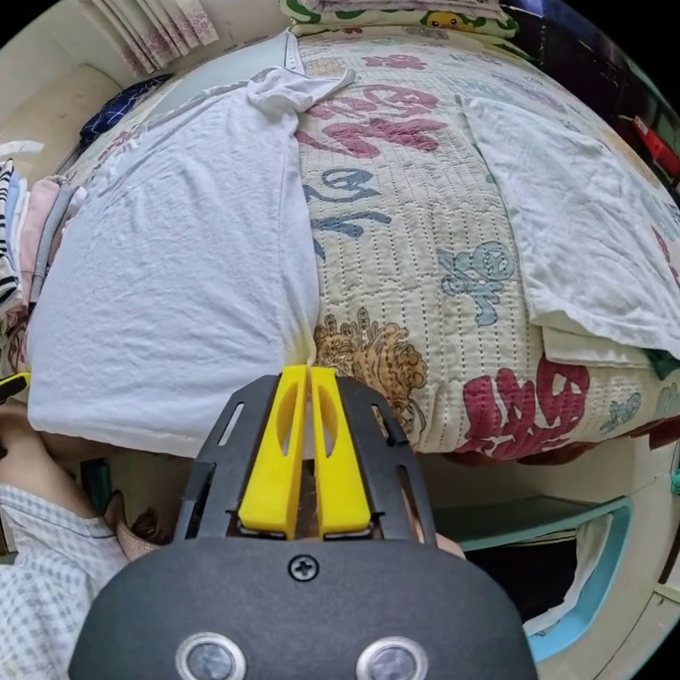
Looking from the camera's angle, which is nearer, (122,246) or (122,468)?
(122,246)

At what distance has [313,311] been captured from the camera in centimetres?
20.0

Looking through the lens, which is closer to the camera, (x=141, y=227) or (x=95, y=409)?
(x=95, y=409)

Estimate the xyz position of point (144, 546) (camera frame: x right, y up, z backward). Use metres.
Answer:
(-0.376, -0.397, -0.279)

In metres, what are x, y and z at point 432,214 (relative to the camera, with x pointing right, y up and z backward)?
(0.089, 0.119, -0.220)

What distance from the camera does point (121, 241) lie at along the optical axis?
0.26m

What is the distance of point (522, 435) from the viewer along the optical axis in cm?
18.6

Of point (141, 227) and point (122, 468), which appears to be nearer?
point (141, 227)

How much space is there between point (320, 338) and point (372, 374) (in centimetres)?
5.2

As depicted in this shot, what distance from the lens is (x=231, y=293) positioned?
0.668ft

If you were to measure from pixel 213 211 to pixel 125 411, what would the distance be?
232 millimetres

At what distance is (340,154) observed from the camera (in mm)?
273

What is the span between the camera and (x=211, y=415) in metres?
0.17

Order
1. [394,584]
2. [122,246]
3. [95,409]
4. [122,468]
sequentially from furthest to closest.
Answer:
[122,468] > [122,246] > [95,409] > [394,584]

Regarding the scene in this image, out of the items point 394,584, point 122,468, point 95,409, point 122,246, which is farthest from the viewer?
point 122,468

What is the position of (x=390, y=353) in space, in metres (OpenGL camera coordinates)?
(0.037, -0.010, -0.185)

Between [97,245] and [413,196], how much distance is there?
0.45m

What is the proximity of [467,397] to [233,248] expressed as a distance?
0.24m

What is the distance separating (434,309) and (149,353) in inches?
10.02

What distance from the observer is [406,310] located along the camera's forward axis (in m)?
0.19

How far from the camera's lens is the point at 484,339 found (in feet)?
0.62

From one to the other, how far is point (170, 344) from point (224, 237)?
11.7cm

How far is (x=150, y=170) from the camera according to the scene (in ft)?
1.00
